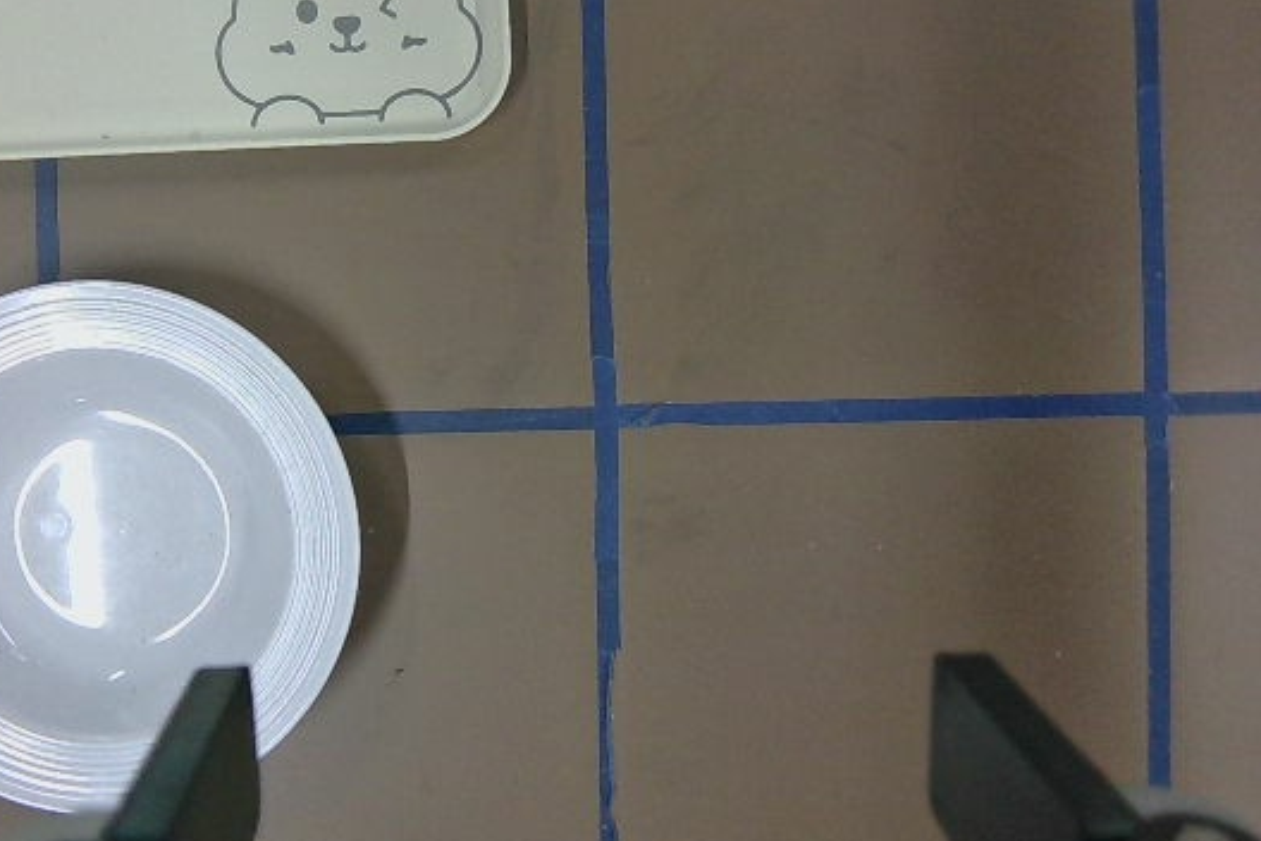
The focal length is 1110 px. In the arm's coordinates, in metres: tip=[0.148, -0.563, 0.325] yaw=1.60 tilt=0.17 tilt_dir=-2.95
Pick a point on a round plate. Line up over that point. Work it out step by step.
Round plate: pixel (99, 505)
Where the gripper would land: (557, 456)
Error right in the picture ≈ -0.201 m
Error up in the picture ≈ -0.015 m
Picture right, in the arm's axes = (cos(yaw), sin(yaw)) = (cos(1.60), sin(1.60)) = (-0.029, 1.000)
Picture up, in the arm's axes = (-sin(yaw), cos(yaw)) = (-1.000, -0.029)
Move = error right × picture right + error up × picture up = -0.201 × (-0.029, 1.000) + (-0.015) × (-1.000, -0.029) = (0.021, -0.201) m
Target = tip + move = (0.148, -0.563) + (0.021, -0.201) = (0.169, -0.764) m
Length of the move = √(0.021² + (-0.201)²) = 0.202 m
Lined up before moving (within 0.02 m)? 0.202 ≥ 0.02, so no
